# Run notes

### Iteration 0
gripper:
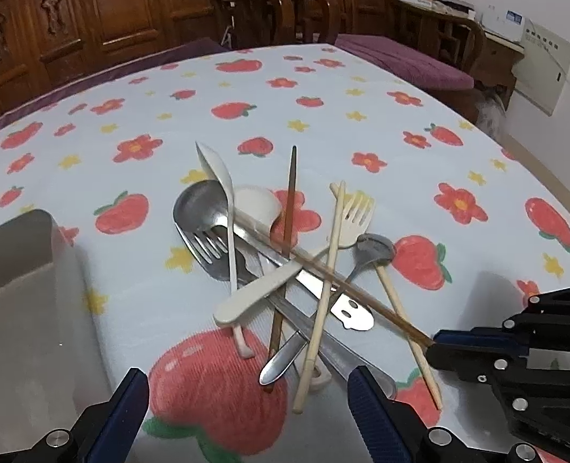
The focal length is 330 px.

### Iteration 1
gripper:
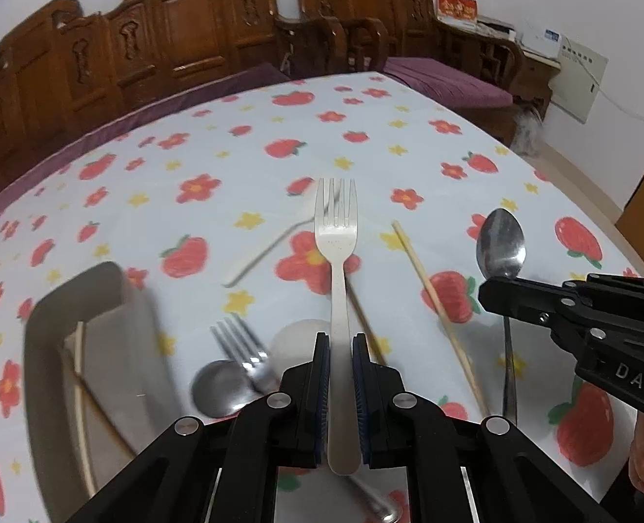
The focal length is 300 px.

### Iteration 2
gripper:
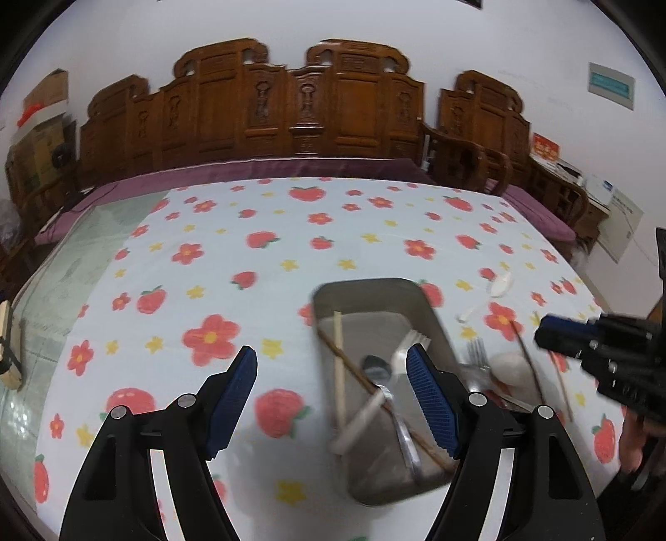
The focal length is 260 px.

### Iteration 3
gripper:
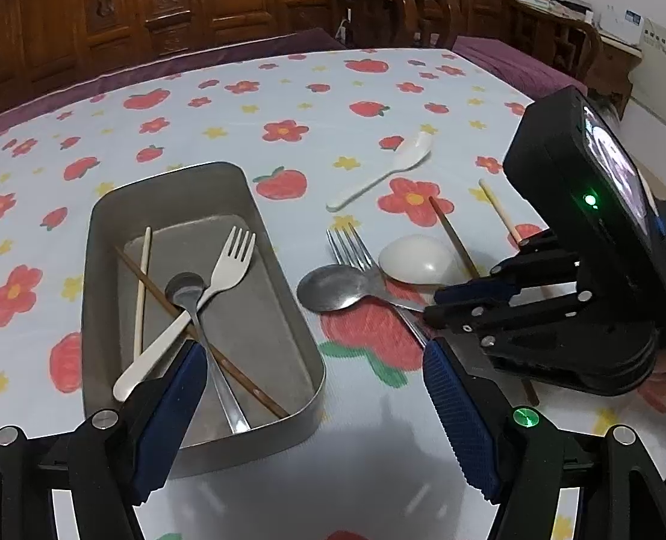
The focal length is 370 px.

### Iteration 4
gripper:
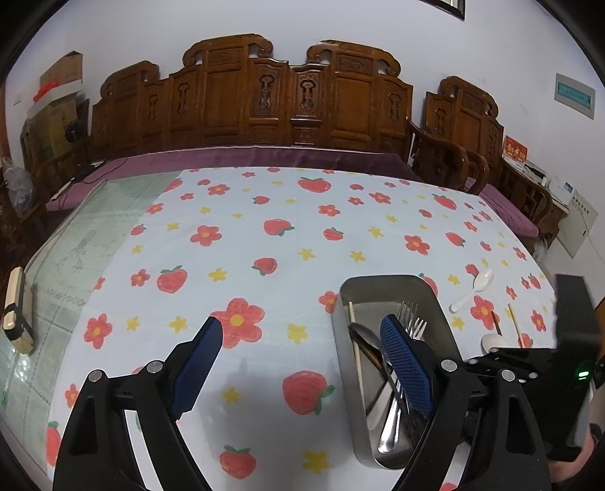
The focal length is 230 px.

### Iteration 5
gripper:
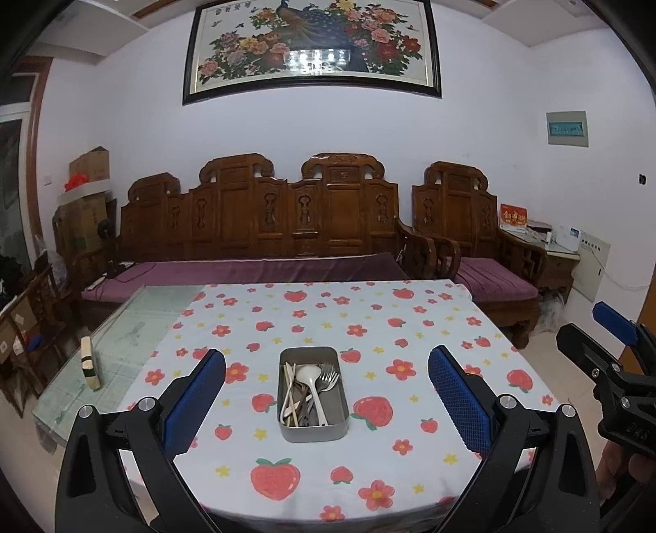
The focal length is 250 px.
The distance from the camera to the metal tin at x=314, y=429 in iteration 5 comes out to 0.354 m.
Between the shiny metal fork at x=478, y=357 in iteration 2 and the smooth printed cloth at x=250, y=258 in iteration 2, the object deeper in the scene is the smooth printed cloth.
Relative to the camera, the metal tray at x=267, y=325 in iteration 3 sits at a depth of 0.240 m.
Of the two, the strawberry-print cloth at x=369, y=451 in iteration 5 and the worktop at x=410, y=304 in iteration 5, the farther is the worktop.
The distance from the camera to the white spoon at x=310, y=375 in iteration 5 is 0.485 m.
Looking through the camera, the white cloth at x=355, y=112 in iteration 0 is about 0.391 m away.
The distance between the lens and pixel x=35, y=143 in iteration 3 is 0.424 m.
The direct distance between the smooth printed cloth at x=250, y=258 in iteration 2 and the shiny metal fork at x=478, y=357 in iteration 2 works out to 0.341 m.
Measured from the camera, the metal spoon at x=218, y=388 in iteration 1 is 0.186 m away.
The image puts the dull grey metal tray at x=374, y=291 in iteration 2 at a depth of 0.279 m.
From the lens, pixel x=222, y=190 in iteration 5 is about 1.489 m away.
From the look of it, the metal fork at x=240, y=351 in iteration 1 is 0.206 m from the camera.
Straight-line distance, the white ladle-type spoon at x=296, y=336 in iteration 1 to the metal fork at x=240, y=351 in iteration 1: 0.043 m.
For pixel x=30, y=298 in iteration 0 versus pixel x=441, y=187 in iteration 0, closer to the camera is pixel x=30, y=298 in iteration 0.
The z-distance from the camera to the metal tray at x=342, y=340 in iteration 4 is 0.228 m.
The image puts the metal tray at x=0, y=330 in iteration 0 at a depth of 0.163 m.
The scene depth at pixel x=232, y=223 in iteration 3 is 0.303 m.
